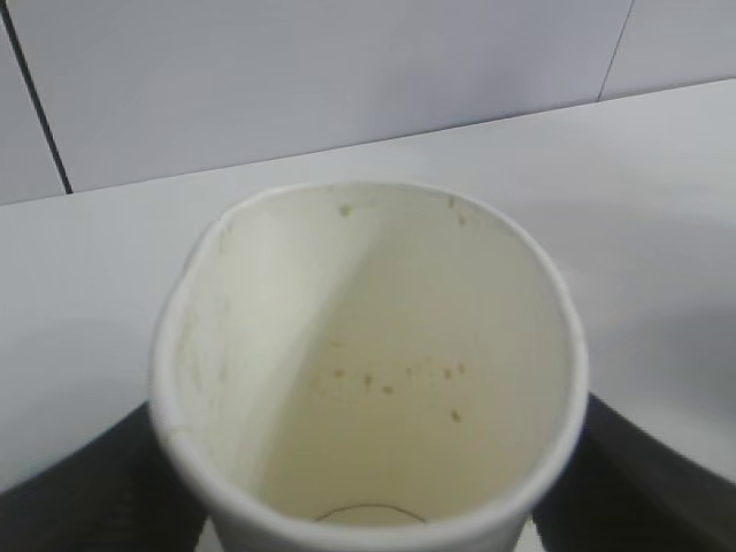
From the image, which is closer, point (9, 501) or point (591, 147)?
point (9, 501)

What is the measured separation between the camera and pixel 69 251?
32.7cm

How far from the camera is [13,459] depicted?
0.23 metres

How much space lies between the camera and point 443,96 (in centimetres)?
40.5

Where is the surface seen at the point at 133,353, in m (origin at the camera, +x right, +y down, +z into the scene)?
(-0.111, 0.043, 0.273)

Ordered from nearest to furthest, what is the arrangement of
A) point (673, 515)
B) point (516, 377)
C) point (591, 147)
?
point (673, 515)
point (516, 377)
point (591, 147)

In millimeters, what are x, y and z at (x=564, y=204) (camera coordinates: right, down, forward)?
(116, -35, 366)

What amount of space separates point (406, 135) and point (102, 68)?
196mm

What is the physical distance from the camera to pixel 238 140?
370 mm

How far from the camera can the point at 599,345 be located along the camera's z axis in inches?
10.82

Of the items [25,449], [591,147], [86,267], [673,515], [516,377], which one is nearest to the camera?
[673,515]

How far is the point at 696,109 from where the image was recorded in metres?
0.46

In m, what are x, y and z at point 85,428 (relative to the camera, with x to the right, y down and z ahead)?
(-0.117, 0.068, 0.242)

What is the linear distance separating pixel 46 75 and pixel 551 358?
300 millimetres

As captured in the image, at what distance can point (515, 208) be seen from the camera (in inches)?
14.30

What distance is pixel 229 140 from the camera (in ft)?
1.21

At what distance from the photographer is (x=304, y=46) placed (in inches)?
13.61

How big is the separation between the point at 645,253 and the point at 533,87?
0.16 m

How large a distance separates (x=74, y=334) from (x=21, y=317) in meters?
0.03

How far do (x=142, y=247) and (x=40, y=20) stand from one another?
120 mm

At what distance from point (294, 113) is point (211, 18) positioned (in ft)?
0.25

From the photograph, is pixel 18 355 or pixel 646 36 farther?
pixel 646 36
